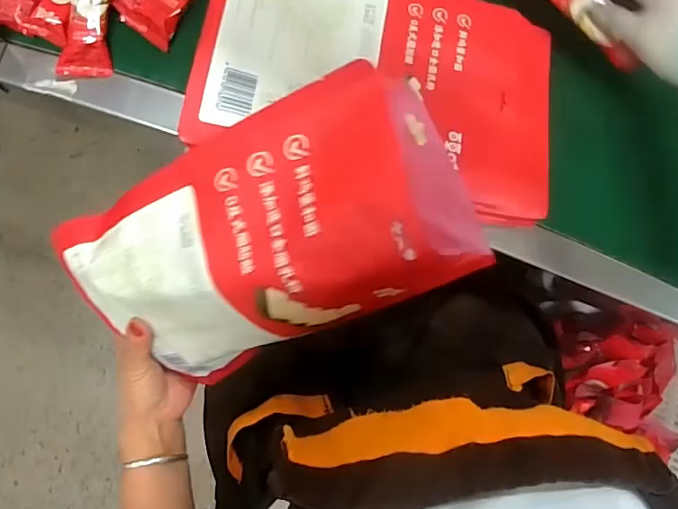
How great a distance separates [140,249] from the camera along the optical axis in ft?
1.13

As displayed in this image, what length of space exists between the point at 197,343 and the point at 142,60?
0.26 m

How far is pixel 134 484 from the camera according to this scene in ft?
1.36

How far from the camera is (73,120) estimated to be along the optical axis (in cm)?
99.4

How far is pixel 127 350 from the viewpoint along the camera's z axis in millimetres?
398

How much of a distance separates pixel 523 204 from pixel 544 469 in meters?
0.30

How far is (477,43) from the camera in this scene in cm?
48.8

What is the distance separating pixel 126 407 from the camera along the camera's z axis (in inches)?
16.40

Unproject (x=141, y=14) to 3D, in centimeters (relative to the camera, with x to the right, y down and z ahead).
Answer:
(-17.6, -21.3, 43.6)

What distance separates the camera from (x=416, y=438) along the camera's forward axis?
28.6 cm

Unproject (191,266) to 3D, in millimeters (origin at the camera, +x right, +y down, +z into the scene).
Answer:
(-89, 7, 324)

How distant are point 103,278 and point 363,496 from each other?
237mm

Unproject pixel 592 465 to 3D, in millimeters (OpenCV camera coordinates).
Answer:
(125, 104, 237)

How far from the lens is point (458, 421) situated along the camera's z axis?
29.3 centimetres

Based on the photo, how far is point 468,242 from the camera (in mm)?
327
